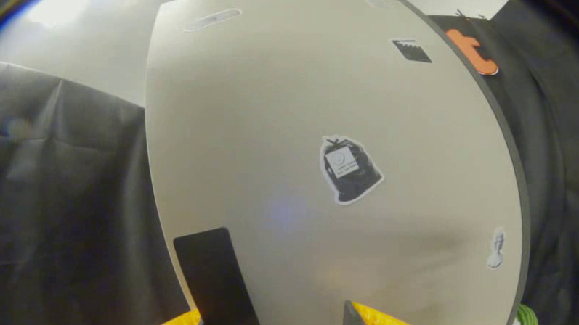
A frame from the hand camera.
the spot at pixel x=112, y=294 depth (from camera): 0.47 m.
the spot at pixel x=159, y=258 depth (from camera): 0.72 m.
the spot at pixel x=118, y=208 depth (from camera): 0.67 m.
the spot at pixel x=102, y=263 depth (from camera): 0.50 m.
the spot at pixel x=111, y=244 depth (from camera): 0.57 m.
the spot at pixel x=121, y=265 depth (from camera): 0.57 m.
